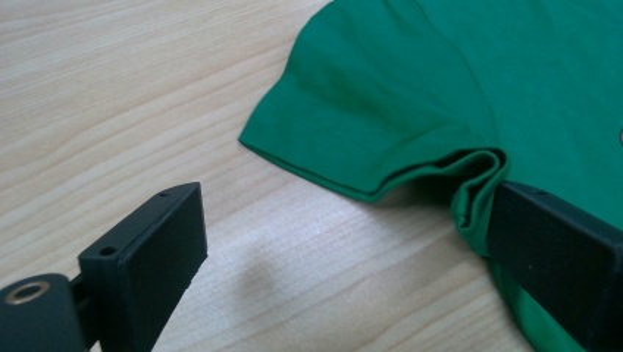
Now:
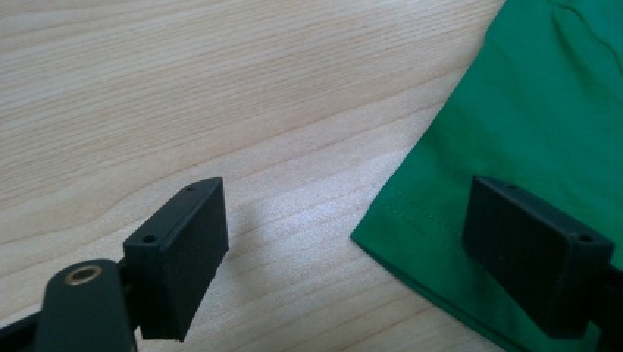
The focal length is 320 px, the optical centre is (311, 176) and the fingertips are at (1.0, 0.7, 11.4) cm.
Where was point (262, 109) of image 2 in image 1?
[177, 68]
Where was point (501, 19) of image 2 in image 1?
out of view
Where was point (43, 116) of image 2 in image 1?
[5, 92]
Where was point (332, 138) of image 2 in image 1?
[227, 81]
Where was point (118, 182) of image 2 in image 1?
[66, 129]
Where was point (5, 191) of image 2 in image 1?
out of view
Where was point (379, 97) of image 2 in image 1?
[261, 52]
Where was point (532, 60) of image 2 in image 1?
[366, 15]
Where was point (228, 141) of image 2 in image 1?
[151, 92]
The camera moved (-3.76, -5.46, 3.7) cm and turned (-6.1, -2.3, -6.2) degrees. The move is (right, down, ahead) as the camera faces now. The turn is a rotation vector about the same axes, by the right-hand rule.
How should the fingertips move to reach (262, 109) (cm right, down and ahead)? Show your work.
Same point in image 1: (177, 68)
Lens distortion: small
With the camera's turn undone = (177, 68) rotated by (6.1, 2.3, 6.2) degrees = (201, 17)
Disparity in y = 17 − 109 = -92 px
Pixels from centre = 17 − 176 = -159 px
Depth = (focal length × move down − pixels from centre × move ahead) / disparity = (320 × (-5.46) − (-159) × 3.7) / (-92) = (-1747.2 − (-588.3)) / (-92) = -1158.9 / (-92) = 12.6 cm
Right of the camera = (x − centre x) × depth / focal length = (262 − 311) × 12.6 / 320 = -1.9 cm
Down from the camera = (y − centre y) × depth / focal length = (109 − 176) × 12.6 / 320 = -2.6 cm
Offset = (right, down, depth) − fingertips = (-1.9, -2.6, 12.6) − (1.0, 0.7, 11.4) = (-2.9, -3.3, 1.2) cm
Is that point where the fingertips would close? no
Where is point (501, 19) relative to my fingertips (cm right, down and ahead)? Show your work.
Same point in image 1: out of view, so can't triangulate
Depth by eye ≈ 12.8 cm
Right of the camera = (x − centre x) × depth / focal length = (501 − 311) × 12.8 / 320 = 7.6 cm
Down from the camera = (y − centre y) × depth / focal length = (19 − 176) × 12.8 / 320 = -6.3 cm
Offset = (right, down, depth) − fingertips = (7.6, -6.3, 12.8) − (1.0, 0.7, 11.4) = (6.6, -7.0, 1.4) cm
Is that point where the fingertips would close? no
